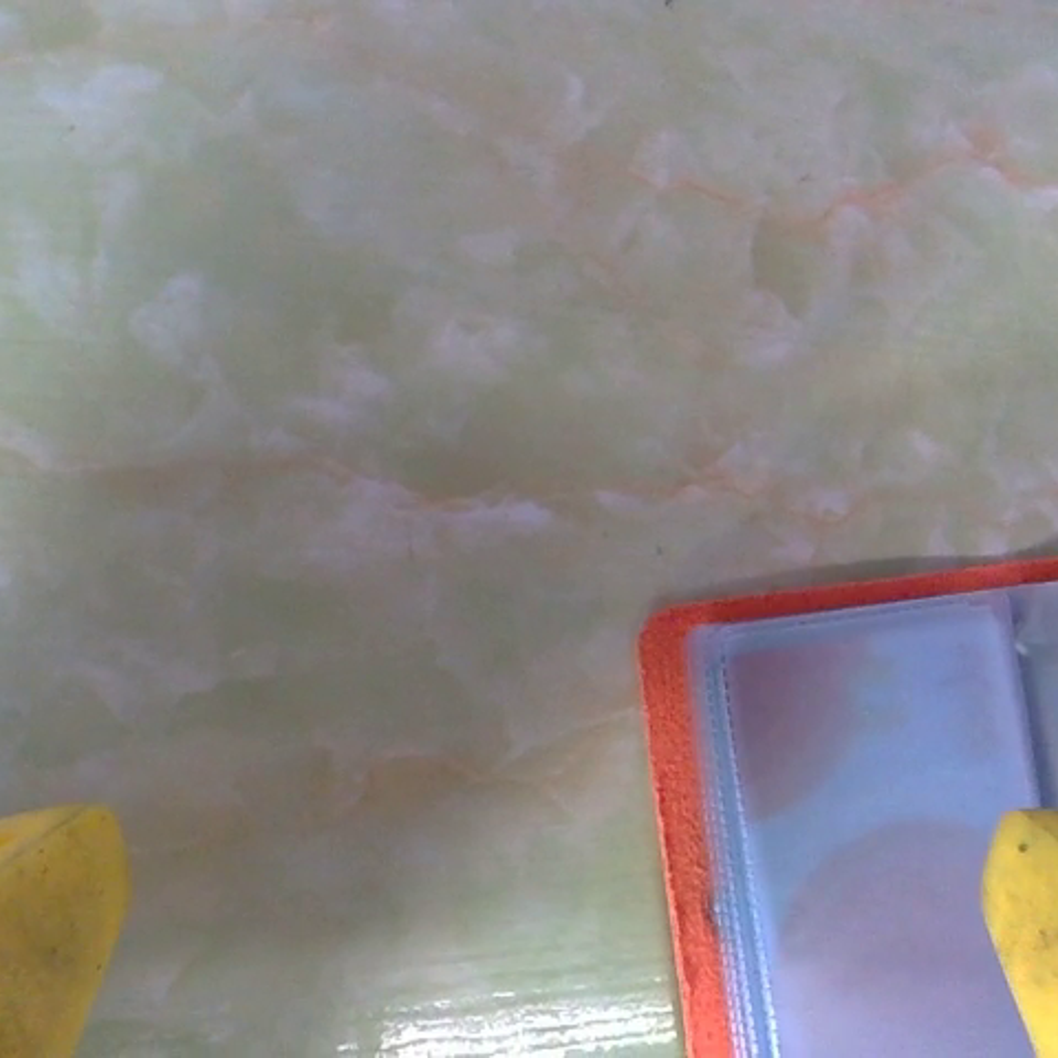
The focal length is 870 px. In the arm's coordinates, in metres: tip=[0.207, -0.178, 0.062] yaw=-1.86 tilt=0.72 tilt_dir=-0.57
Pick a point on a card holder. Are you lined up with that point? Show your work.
Card holder: pixel (873, 816)
Going straight down, the gripper lands at: (483, 758)
Offset right in the image ≈ 0.065 m
Offset up in the image ≈ -0.010 m
Image right, in the arm's axes = (cos(yaw), sin(yaw)) = (cos(-1.86), sin(-1.86)) = (-0.285, -0.958)
Image up, in the arm's axes = (-sin(yaw), cos(yaw)) = (0.958, -0.285)
Move = offset right * image right + offset up * image up = 0.065 * (-0.285, -0.958) + (-0.010) * (0.958, -0.285) = (-0.028, -0.059) m
New position = tip + move = (0.207, -0.178) + (-0.028, -0.059) = (0.179, -0.237) m
Distance to move = sqrt((-0.028)^2 + (-0.059)^2) = 0.065 m
Lined up (within 0.02 m)? 0.065 >= 0.02, so no
